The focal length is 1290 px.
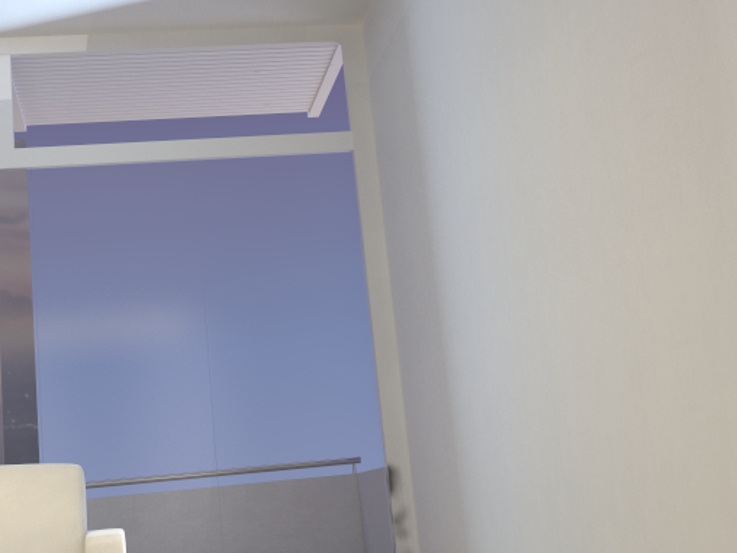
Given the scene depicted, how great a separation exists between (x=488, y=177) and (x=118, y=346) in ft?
9.57

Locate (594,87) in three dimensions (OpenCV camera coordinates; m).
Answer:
(0.77, -0.65, 4.40)

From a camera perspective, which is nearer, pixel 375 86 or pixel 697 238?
pixel 697 238

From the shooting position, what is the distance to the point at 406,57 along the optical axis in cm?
707

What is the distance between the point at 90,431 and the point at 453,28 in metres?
3.24

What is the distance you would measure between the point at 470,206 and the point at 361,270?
2.05 metres

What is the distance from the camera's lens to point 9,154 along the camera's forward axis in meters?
7.71

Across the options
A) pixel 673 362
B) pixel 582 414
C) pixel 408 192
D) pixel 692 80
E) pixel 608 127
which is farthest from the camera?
pixel 408 192

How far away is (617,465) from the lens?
14.7ft

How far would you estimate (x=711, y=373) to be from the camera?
3.71 meters

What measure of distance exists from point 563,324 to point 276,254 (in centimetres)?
330

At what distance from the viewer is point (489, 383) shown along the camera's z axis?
5.95m

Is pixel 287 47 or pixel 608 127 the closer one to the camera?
pixel 608 127

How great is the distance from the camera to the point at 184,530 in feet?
24.7

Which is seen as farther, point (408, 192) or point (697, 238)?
point (408, 192)

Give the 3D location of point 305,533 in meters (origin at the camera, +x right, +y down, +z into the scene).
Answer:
(-0.37, 1.50, 7.64)

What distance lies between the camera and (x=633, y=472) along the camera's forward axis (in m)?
4.34

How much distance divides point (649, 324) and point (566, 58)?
109cm

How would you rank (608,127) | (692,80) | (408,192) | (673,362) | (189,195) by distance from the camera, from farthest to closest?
(189,195), (408,192), (608,127), (673,362), (692,80)

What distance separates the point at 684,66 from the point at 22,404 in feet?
16.3

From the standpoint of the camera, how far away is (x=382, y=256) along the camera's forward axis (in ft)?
26.2

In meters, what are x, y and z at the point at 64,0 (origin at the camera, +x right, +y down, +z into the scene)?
(-1.77, -1.61, 7.37)

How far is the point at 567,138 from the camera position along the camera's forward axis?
4691mm
